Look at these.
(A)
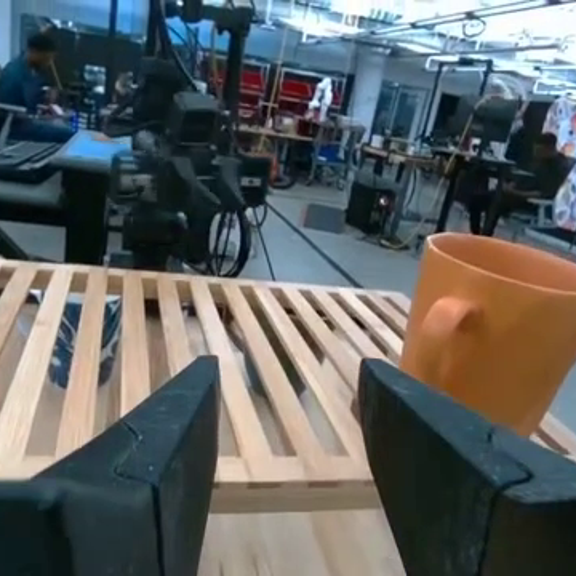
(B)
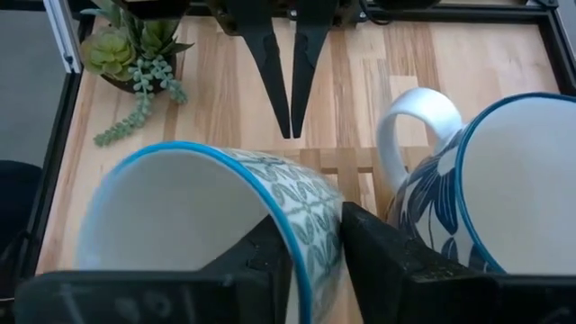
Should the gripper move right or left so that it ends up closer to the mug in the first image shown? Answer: Right
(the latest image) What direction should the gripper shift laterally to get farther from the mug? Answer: Right
